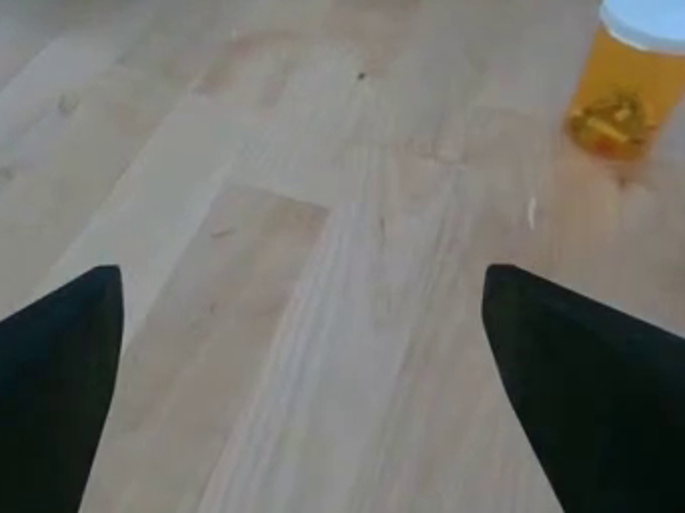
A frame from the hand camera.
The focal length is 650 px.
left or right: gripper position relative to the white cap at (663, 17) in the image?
Left.

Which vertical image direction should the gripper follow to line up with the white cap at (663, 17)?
Up.

